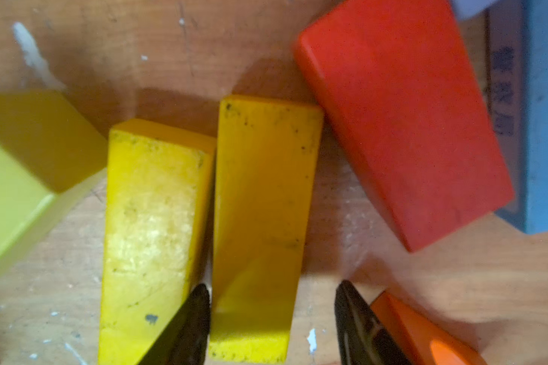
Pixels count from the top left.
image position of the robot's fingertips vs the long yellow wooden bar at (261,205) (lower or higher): lower
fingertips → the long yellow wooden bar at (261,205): 1.5 inches
